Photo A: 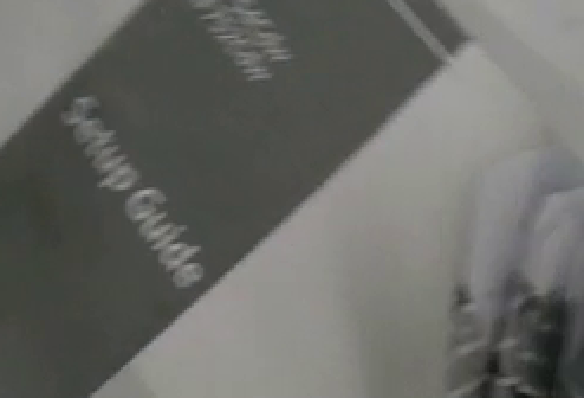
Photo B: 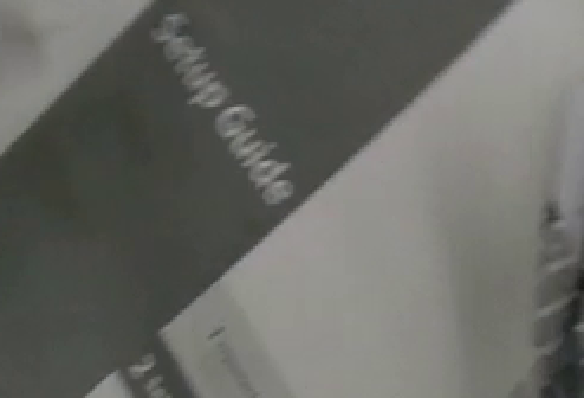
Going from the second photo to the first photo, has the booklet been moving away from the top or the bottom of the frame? the top
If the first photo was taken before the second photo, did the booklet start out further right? no
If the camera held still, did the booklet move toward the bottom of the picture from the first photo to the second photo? no
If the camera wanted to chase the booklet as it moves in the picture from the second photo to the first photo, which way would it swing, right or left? left
